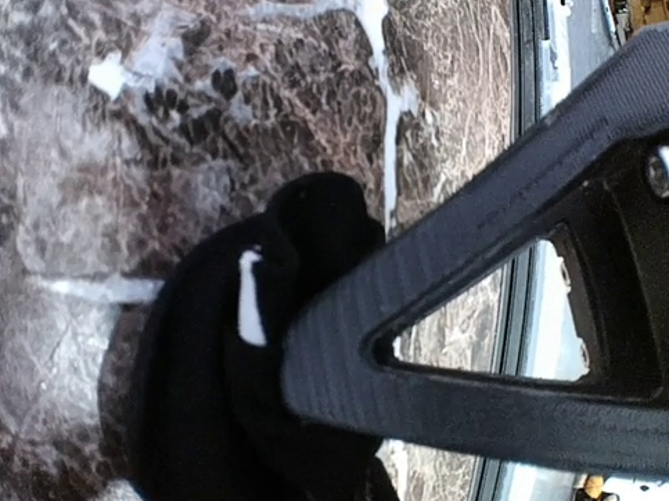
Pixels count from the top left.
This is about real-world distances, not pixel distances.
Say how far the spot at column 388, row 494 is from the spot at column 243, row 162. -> Just about 3 in.
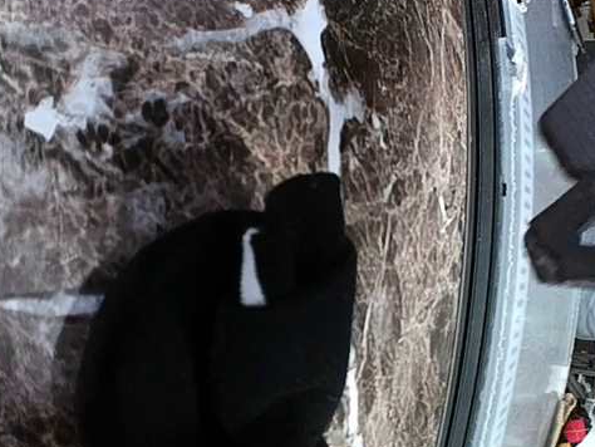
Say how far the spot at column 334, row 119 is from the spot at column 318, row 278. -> Just about 2 in.
